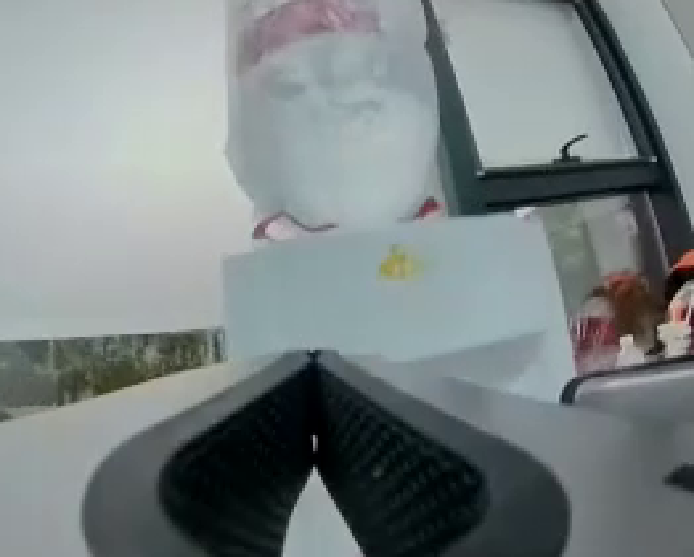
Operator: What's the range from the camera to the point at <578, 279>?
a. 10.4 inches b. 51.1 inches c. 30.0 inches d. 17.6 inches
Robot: b. 51.1 inches
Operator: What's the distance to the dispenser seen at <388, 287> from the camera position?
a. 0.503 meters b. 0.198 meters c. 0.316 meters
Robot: c. 0.316 meters
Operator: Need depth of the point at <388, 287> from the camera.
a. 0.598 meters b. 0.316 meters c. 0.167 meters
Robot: b. 0.316 meters
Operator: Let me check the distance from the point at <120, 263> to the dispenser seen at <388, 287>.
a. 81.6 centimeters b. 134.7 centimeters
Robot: a. 81.6 centimeters
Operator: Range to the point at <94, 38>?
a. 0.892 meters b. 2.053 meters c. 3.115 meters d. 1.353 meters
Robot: a. 0.892 meters
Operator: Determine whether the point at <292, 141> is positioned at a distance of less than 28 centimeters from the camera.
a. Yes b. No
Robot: b. No
